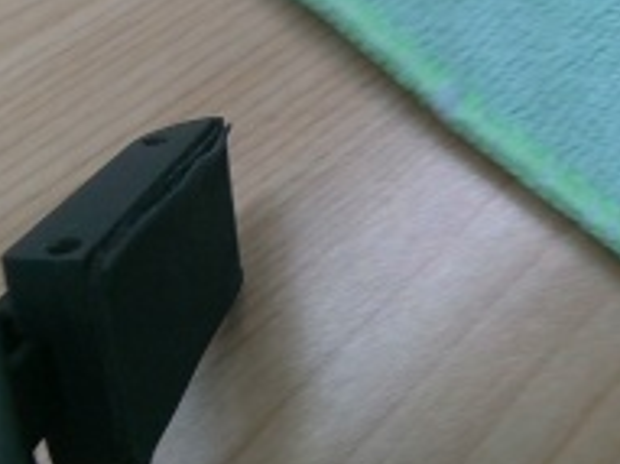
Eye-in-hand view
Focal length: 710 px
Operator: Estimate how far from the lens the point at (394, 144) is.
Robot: Roughly 11.1 centimetres.
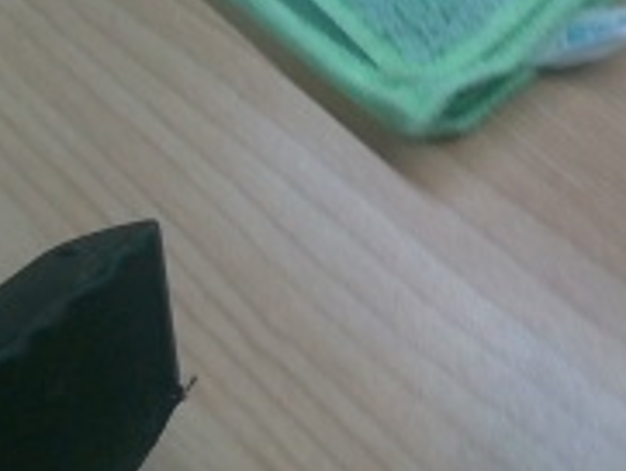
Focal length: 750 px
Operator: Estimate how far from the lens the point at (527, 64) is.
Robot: Roughly 17.3 centimetres.
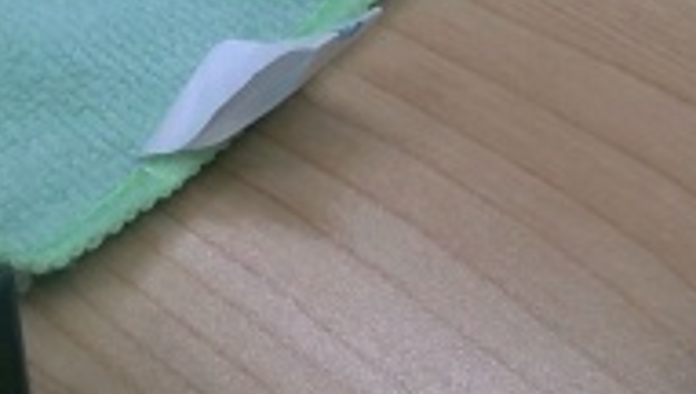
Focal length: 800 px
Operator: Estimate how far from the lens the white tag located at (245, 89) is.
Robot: Roughly 11.4 centimetres.
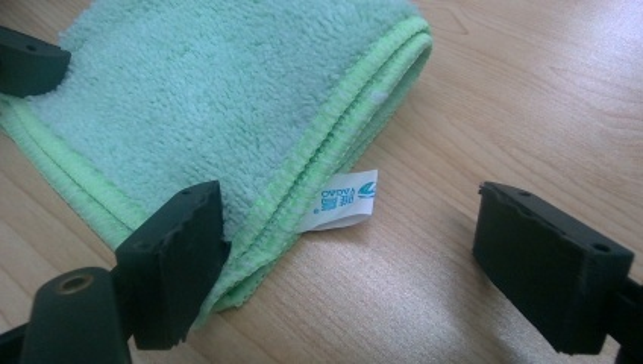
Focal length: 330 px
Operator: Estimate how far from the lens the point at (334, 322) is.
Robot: Roughly 9.4 centimetres.
